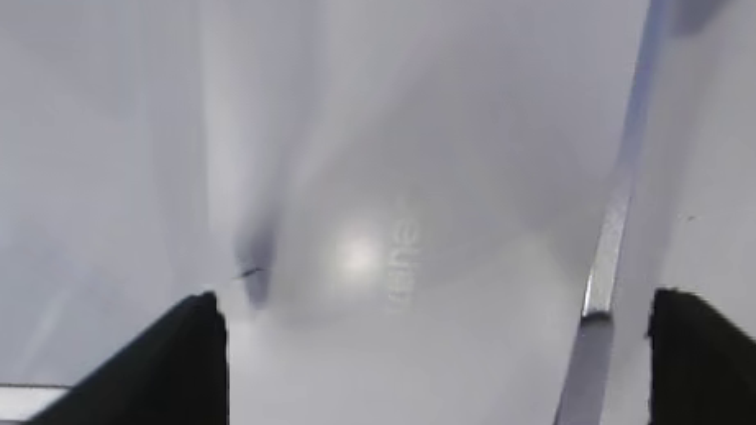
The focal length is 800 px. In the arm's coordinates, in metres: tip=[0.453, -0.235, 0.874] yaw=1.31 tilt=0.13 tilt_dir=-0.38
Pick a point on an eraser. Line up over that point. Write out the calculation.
Eraser: pixel (440, 140)
Spot straight below the gripper: (435, 281)
Offset right in the picture: about 0.000 m
Offset up in the picture: about 0.026 m
Picture right, in the arm's axes = (cos(yaw), sin(yaw)) = (cos(1.31), sin(1.31)) = (0.258, 0.966)
Picture up, in the arm's axes = (-sin(yaw), cos(yaw)) = (-0.966, 0.258)
Move = offset right * picture right + offset up * picture up = 0.000 * (0.258, 0.966) + 0.026 * (-0.966, 0.258) = (-0.025, 0.007) m
Goal = tip + move = (0.453, -0.235) + (-0.025, 0.007) = (0.428, -0.228) m
Length of the move = sqrt((-0.025)^2 + 0.007^2) = 0.026 m
Lined up before moving (within 0.02 m)? 0.026 >= 0.02, so no
